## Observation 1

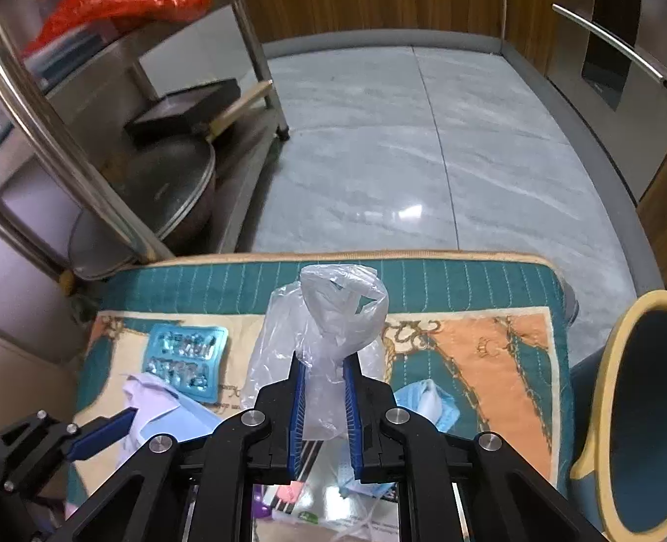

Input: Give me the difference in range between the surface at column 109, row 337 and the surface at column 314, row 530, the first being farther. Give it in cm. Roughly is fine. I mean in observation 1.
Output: About 11 centimeters.
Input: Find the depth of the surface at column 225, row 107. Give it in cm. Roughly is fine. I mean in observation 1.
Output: About 56 centimeters.
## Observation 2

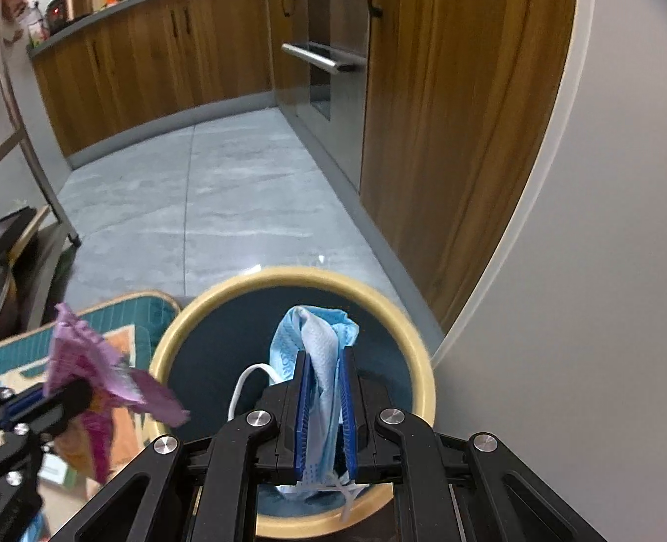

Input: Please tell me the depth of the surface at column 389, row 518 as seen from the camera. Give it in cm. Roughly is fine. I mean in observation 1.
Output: About 14 centimeters.
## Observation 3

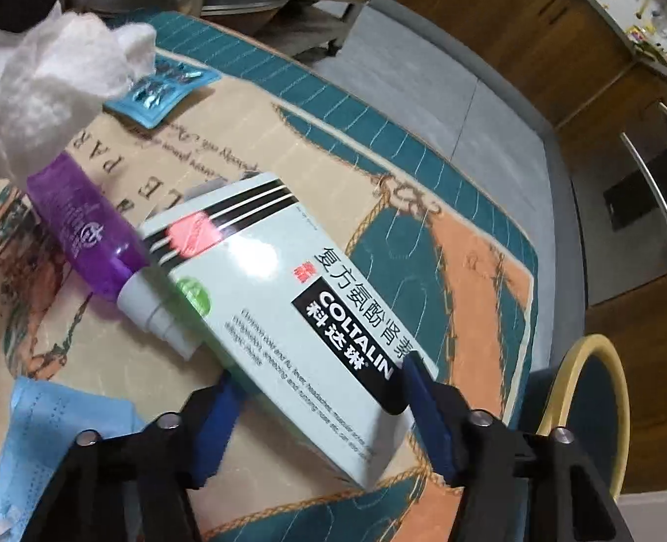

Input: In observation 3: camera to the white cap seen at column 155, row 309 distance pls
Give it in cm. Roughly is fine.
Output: About 10 centimeters.
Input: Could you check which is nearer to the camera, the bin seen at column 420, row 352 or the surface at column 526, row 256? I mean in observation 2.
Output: The surface at column 526, row 256.
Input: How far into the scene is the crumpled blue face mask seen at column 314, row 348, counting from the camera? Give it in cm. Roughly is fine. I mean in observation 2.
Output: About 12 centimeters.
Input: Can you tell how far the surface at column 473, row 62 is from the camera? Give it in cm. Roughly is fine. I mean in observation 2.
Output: About 24 centimeters.
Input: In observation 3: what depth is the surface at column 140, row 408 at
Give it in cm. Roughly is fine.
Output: About 10 centimeters.
